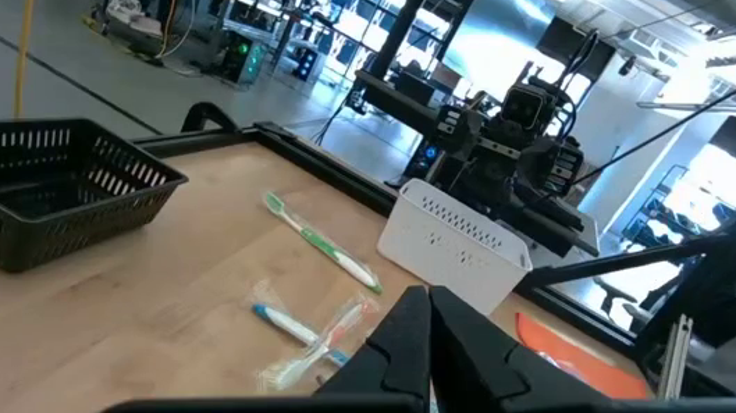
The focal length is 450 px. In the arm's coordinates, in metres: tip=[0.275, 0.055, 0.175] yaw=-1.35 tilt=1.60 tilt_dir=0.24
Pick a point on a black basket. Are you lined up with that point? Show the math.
Black basket: pixel (46, 185)
Where the gripper would land, going straight down: below the picture
Offset right in the picture ≈ -0.242 m
Offset up in the picture ≈ 0.261 m
Picture right, in the arm's axes = (cos(yaw), sin(yaw)) = (cos(-1.35), sin(-1.35)) = (0.219, -0.976)
Picture up, in the arm's axes = (-sin(yaw), cos(yaw)) = (0.976, 0.219)
Move = offset right × picture right + offset up × picture up = -0.242 × (0.219, -0.976) + 0.261 × (0.976, 0.219) = (0.202, 0.293) m
Goal = tip + move = (0.275, 0.055) + (0.202, 0.293) = (0.477, 0.348) m
Distance to move = √(0.202² + 0.293²) = 0.356 m
Lined up (within 0.02 m)? 0.356 ≥ 0.02, so no
